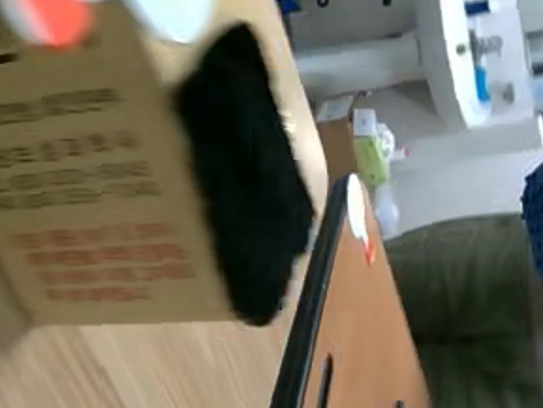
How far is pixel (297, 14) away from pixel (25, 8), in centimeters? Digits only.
248.8
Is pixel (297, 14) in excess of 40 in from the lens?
yep
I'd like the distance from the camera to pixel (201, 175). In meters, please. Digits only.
0.235
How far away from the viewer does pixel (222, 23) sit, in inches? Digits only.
10.4
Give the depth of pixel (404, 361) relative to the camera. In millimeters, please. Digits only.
946
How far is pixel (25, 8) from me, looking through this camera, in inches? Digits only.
6.5
